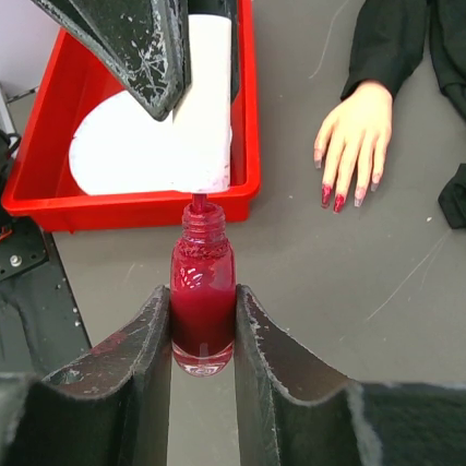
Q: To push the red tray near (38, 174) off the nearer of the photo's left and right edges, which side of it do I poke, right or left?
A: right
Q: Should the operator aim the camera further left or right to frame the red tray near (38, 174) in the middle?
A: left
